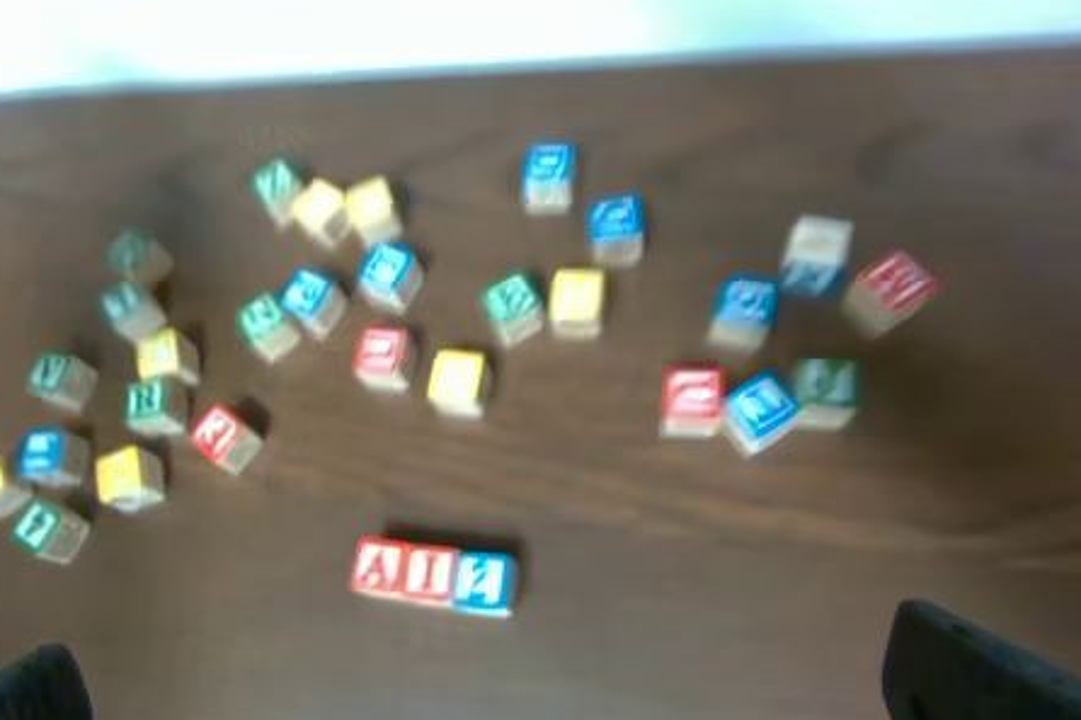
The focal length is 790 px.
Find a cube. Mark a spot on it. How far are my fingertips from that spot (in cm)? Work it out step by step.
Where the fingertips would meet: at (458, 692), depth ≈ 9.5 cm
Cube: at (762, 403), depth ≈ 43.4 cm
Ahead = object depth − fingertip depth = 43.4 − 9.5 = 33.9 cm
Right of the fingertips ≈ 16.7 cm
Down from the fingertips ≈ -3.5 cm
Total distance = √(ahead² + right² + down²) = √(33.9² + 16.7² + (-3.5)²) = 38.0 cm
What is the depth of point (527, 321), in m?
0.494
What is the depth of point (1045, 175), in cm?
47.9
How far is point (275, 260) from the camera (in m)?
0.587
